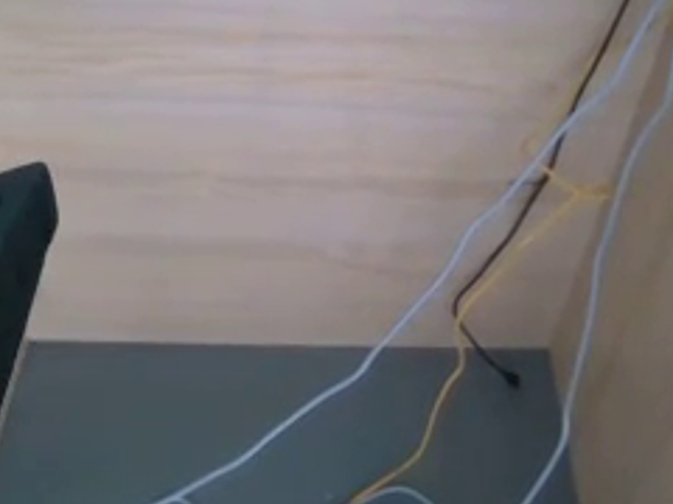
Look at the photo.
Which of point x=424, y=435 and point x=422, y=15 is at the front, depth-wise? Answer in JSON.
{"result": "point x=422, y=15"}
which is deeper point x=49, y=65 or point x=551, y=340
Answer in JSON.
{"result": "point x=551, y=340"}
Is it more than 90 inches from the camera to point x=276, y=264? Answer in JSON.
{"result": false}
Depth to point x=208, y=253, please. (Unit: inches) Answer in JSON.
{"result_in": 46.7}
Guess how far point x=259, y=222 is from the lens. (Unit: inches) Answer in JSON.
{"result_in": 45.2}
Based on this photo, what's the distance between point x=208, y=253 and point x=422, y=15? (Unit: inches) Answer in JSON.
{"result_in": 16.8}
Could you tell me how far apart point x=49, y=65 and point x=551, y=340 really are? (Unit: inches) Answer in JSON.
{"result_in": 29.5}
